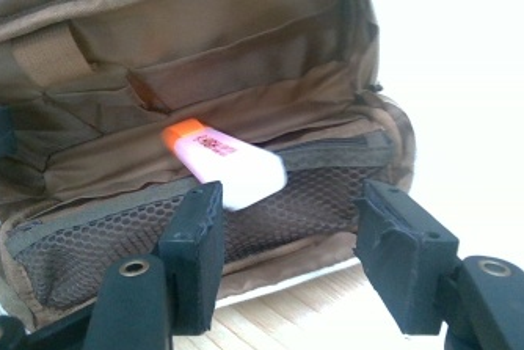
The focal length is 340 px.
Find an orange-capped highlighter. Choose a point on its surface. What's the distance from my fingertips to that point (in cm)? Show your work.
Where the fingertips would meet: pixel (289, 207), depth ≈ 11.2 cm
Orange-capped highlighter: pixel (220, 159), depth ≈ 13.6 cm
Ahead = object depth - fingertip depth = 13.6 - 11.2 = 2.4 cm
Right of the fingertips ≈ -2.6 cm
Down from the fingertips ≈ -1.8 cm
Distance = sqrt(ahead^2 + right^2 + down^2) = sqrt(2.4^2 + (-2.6)^2 + (-1.8)^2) = 4.0 cm
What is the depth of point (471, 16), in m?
0.24
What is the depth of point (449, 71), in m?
0.22
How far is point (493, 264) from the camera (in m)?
0.07
